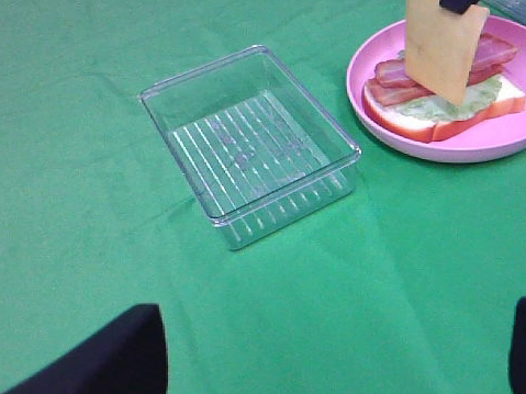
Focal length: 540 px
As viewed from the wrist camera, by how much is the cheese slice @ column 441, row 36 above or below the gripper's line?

Up: 3.7 cm.

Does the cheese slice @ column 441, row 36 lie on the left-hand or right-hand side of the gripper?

Right.

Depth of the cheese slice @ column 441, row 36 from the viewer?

44.0 cm.

